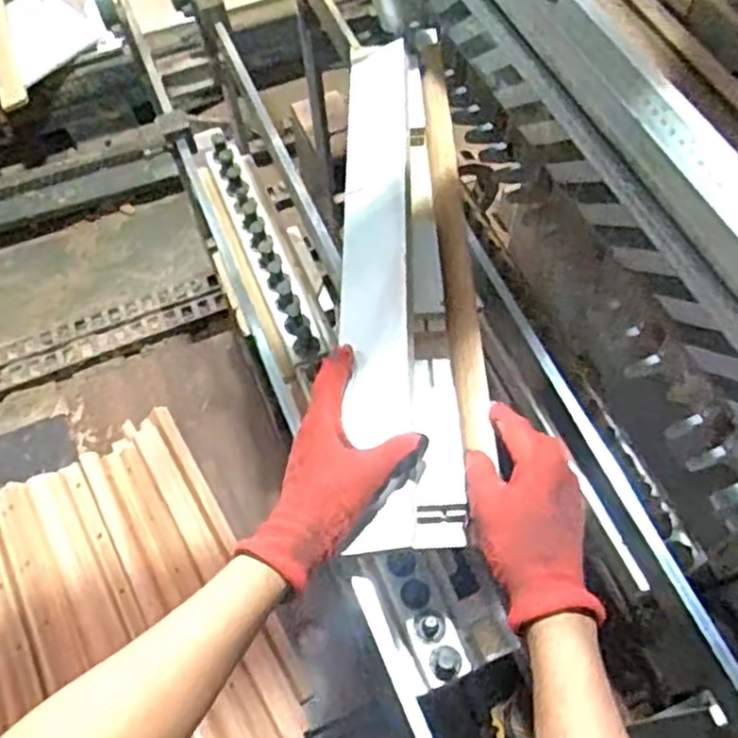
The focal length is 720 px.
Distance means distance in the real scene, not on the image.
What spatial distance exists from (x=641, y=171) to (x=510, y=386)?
34.1 centimetres

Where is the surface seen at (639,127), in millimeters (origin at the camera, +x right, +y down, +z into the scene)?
(181, -161, 485)

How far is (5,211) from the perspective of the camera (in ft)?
5.991

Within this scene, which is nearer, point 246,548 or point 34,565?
point 246,548

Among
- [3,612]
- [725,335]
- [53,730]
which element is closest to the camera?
[53,730]

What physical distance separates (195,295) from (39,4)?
857 millimetres

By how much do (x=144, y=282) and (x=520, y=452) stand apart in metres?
1.514

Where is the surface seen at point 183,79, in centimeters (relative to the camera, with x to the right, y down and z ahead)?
(-25.8, -40.2, 100.8)

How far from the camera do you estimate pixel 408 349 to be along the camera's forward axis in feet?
1.940

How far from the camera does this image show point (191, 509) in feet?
3.853

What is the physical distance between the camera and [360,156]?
71.0 centimetres

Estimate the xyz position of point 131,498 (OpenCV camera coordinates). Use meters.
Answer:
(-0.382, 0.209, 1.166)

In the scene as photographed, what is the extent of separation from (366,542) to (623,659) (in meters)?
0.612

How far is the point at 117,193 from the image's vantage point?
1.846 m

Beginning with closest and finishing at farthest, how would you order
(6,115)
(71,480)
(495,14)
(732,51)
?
(495,14), (732,51), (71,480), (6,115)

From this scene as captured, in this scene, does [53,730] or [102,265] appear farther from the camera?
[102,265]

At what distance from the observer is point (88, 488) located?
115.9 cm

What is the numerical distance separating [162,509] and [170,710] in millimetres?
772

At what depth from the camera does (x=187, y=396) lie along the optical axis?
51.66 inches

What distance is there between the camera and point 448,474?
56.1cm

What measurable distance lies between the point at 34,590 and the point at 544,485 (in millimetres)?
862

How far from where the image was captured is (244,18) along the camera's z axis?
73.28 inches

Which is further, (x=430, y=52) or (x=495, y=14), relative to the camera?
(x=430, y=52)
